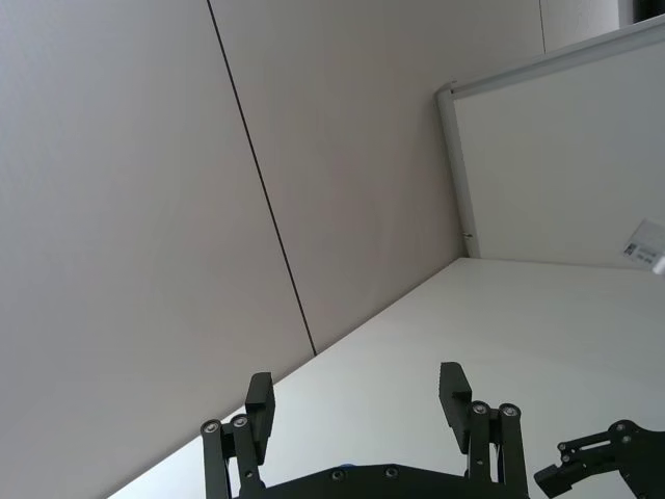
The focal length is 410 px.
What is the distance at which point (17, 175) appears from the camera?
1.288 ft

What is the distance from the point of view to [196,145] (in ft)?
1.631

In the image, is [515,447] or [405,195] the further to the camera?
[405,195]

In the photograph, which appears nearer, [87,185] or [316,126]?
[87,185]

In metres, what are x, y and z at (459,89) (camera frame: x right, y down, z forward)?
(0.217, -0.265, 0.704)

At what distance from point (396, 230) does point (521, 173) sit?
0.230 m

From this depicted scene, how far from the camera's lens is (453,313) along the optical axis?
646mm

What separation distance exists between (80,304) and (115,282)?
4.1 centimetres

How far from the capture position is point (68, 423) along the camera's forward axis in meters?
0.435

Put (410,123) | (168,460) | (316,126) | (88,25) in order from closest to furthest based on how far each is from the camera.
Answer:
1. (88,25)
2. (168,460)
3. (316,126)
4. (410,123)

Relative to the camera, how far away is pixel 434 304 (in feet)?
2.265

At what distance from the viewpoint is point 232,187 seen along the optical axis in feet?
1.742

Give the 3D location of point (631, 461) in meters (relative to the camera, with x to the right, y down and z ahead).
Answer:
(0.180, 0.132, 0.246)

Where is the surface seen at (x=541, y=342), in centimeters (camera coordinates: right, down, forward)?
(26.7, 12.8, 52.3)

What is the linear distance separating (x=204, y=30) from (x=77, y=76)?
154mm

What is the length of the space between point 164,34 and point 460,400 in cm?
48.9

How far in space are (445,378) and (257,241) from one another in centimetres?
42.6

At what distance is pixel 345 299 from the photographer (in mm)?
668

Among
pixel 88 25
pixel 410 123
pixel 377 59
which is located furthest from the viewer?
pixel 410 123

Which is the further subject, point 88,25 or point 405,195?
point 405,195

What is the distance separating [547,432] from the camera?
0.393 meters

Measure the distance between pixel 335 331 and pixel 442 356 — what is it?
0.182 meters

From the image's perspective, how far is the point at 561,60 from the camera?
0.585 m
